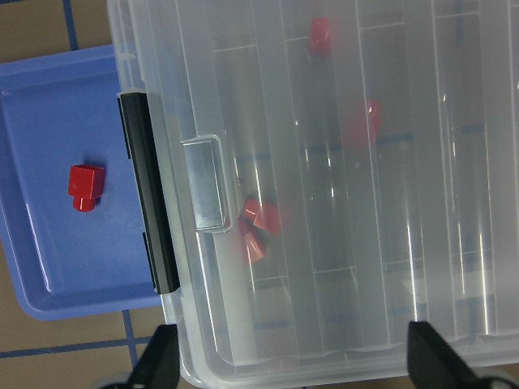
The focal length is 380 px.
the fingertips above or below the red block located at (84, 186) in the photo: below
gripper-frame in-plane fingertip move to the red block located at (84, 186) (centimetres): left by 23.5, then up by 3.4
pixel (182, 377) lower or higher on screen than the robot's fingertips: lower
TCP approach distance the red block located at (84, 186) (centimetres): 31.1
